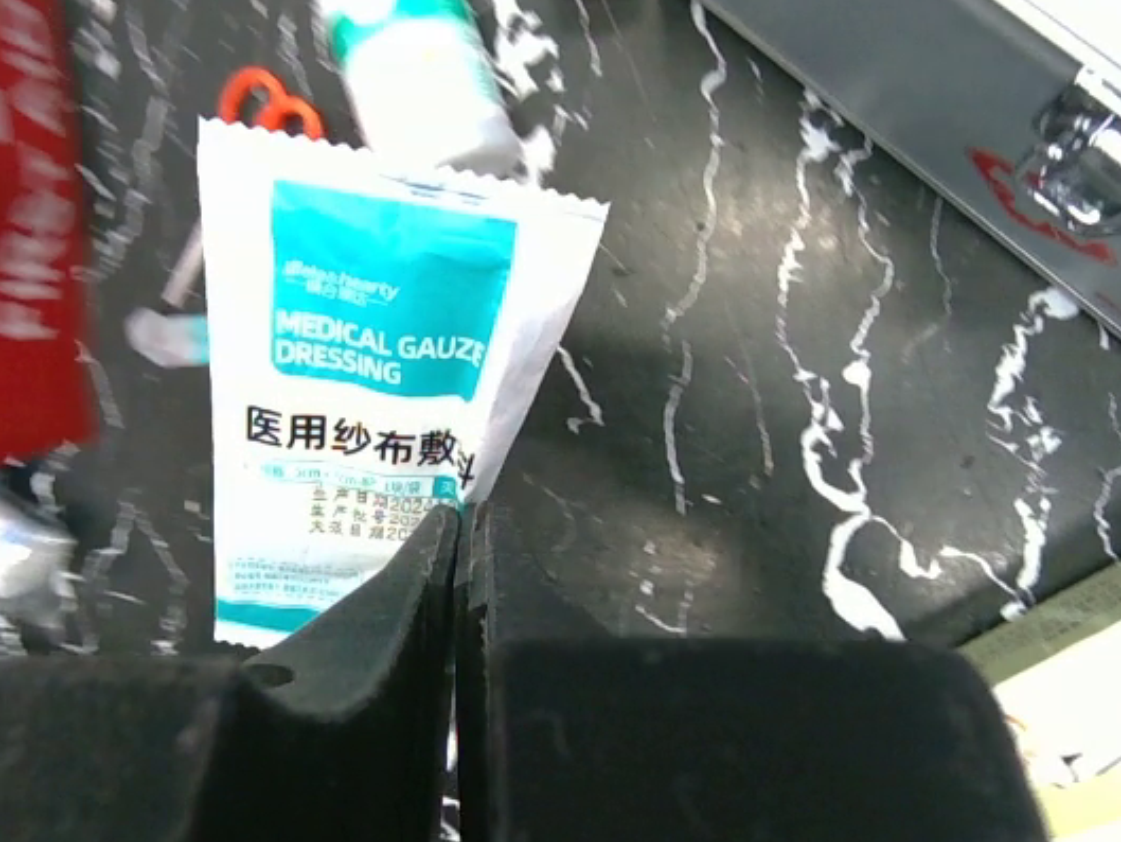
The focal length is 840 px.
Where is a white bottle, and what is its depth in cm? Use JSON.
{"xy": [405, 41], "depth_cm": 23.5}
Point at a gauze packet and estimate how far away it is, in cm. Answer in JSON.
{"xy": [390, 306], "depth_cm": 12.4}
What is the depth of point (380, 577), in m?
0.104
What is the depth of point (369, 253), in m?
0.119
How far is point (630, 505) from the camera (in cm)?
27.1
